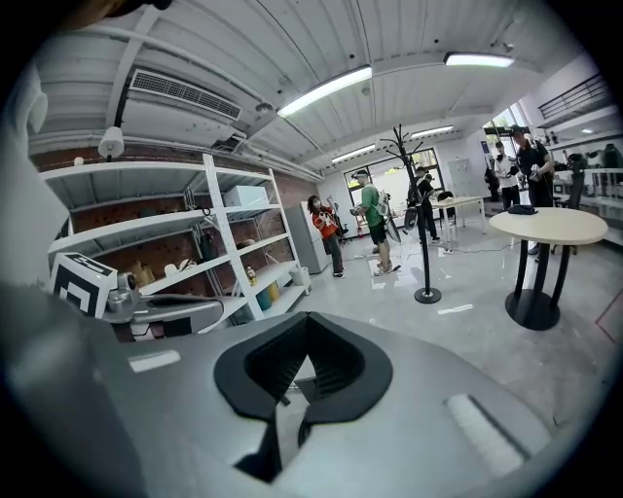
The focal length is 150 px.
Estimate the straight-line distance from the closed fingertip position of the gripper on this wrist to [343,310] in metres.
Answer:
1.568

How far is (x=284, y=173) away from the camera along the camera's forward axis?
332.9 cm

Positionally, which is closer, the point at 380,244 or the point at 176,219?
the point at 176,219

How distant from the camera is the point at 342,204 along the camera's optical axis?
4840 mm

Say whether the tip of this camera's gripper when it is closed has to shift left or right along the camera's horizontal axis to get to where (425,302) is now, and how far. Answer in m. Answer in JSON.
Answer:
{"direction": "right", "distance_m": 1.054}

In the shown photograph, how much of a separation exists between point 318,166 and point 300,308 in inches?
168.47

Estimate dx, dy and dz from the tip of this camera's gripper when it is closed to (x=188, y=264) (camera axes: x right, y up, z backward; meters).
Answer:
(-0.875, -0.057, -0.752)

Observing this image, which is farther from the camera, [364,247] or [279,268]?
[364,247]

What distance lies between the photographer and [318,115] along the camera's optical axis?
1937 mm

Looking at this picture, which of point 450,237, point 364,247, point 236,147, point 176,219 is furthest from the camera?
point 364,247

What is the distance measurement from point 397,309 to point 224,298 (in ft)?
5.433

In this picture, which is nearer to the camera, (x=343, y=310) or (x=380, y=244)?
(x=343, y=310)

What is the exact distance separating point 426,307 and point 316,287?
1.524m

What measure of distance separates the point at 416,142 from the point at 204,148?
5.373m

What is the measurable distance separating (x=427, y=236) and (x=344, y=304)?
2716mm

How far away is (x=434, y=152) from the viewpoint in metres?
3.209

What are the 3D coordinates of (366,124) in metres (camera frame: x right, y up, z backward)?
(1.099, 2.570, -2.448)

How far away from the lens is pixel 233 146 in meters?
1.820

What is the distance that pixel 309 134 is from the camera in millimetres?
2492

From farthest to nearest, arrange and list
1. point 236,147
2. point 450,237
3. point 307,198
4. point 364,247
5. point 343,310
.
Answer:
point 307,198 → point 364,247 → point 450,237 → point 236,147 → point 343,310

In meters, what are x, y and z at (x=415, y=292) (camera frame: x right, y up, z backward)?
(1.082, -0.467, -1.362)

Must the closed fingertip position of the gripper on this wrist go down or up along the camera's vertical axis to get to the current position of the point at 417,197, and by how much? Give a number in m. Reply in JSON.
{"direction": "up", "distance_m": 0.480}

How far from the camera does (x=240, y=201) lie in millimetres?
1352

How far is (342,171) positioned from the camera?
14.737 feet

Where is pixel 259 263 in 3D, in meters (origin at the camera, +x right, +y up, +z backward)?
(-0.811, -0.219, -2.136)

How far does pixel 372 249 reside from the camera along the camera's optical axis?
3.335 meters

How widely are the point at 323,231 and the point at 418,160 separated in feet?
13.378
